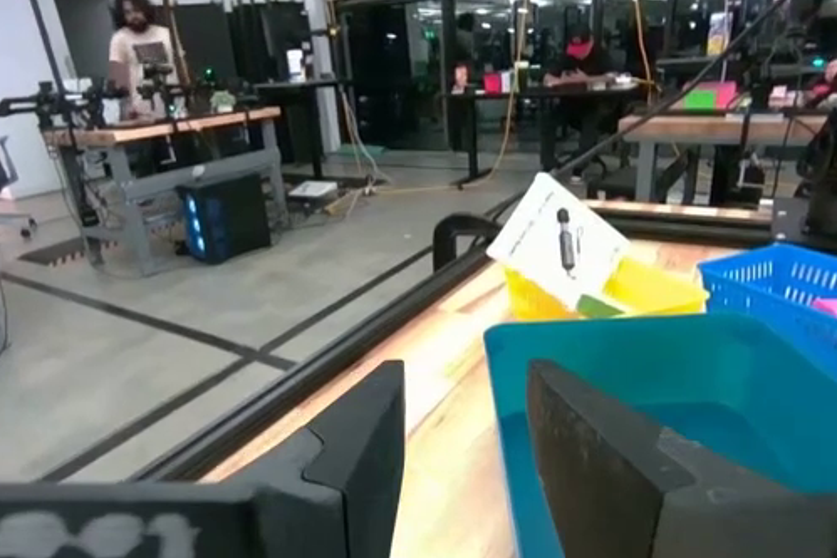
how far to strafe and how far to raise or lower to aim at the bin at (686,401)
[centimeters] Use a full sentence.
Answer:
Along its own axes, the gripper should go toward the bin at (686,401) by 18.0 cm right and 15.4 cm down.
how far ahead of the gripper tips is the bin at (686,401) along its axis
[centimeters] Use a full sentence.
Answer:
Only counting the approach direction, the bin at (686,401) is forward of the fingertip plane by 24.3 cm.
